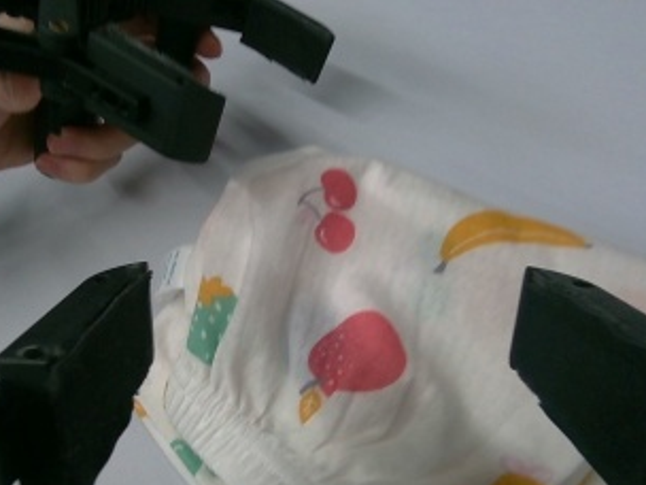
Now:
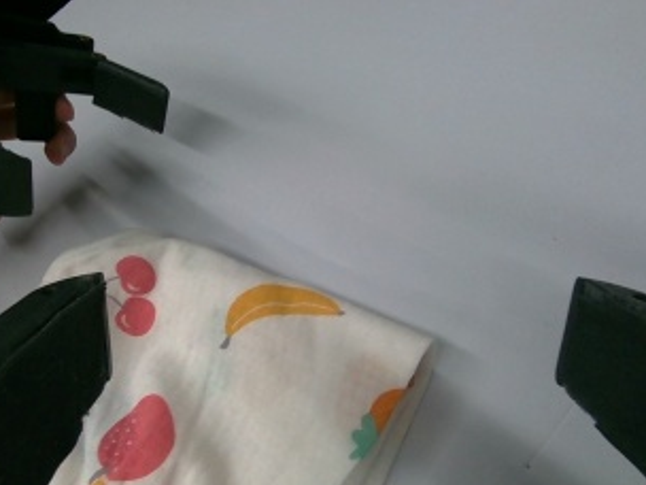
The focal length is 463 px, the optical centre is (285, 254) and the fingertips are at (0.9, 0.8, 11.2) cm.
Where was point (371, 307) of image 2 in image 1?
[616, 244]
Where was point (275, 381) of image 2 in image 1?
[507, 310]
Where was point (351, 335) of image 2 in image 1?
[606, 268]
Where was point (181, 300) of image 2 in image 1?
[386, 221]
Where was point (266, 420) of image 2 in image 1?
[496, 349]
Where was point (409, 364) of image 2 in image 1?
out of view
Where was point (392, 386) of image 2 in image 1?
out of view
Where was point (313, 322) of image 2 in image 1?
[554, 252]
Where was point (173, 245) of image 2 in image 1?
[375, 165]
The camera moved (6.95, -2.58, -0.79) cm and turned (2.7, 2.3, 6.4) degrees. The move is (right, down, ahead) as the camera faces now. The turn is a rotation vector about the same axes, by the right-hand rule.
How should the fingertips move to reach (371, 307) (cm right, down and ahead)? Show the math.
Match in image 1: (616, 244)
Lens distortion: small
With the camera's turn undone = (616, 244) rotated by (-2.7, -2.3, -6.4) degrees = (586, 231)
Parallax in x = 586 - 371 = 215 px
Pixels from centre = 586 - 285 = 301 px
Depth = (focal length * move right - pixels from centre * move ahead) / parallax = (463 * 6.95 - 301 * (-0.79)) / 215 = (3217.85 - (-237.79)) / 215 = 3455.64 / 215 = 16.1 cm
Right of the camera = (x - centre x) * depth / focal length = (371 - 285) * 16.1 / 463 = 3.0 cm
Down from the camera = (y - centre y) * depth / focal length = (307 - 254) * 16.1 / 463 = 1.8 cm
From the fingertips = (right, down, depth) - fingertips = (3.0, 1.8, 16.1) - (0.9, 0.8, 11.2) = (2.1, 1.0, 4.9) cm
Between the fingers? no
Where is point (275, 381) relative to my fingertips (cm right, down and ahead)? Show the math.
Match in image 1: (507, 310)
Lens distortion: small
With the camera's turn undone = (507, 310) rotated by (-2.7, -2.3, -6.4) degrees = (492, 307)
Parallax in x = 492 - 275 = 217 px
Pixels from centre = 492 - 285 = 207 px
Depth = (focal length * move right - pixels from centre * move ahead) / parallax = (463 * 6.95 - 207 * (-0.79)) / 217 = (3217.85 - (-163.53)) / 217 = 3381.38 / 217 = 15.6 cm
Right of the camera = (x - centre x) * depth / focal length = (275 - 285) * 15.6 / 463 = -0.3 cm
Down from the camera = (y - centre y) * depth / focal length = (381 - 254) * 15.6 / 463 = 4.3 cm
From the fingertips = (right, down, depth) - fingertips = (-0.3, 4.3, 15.6) - (0.9, 0.8, 11.2) = (-1.2, 3.5, 4.4) cm
Between the fingers? no
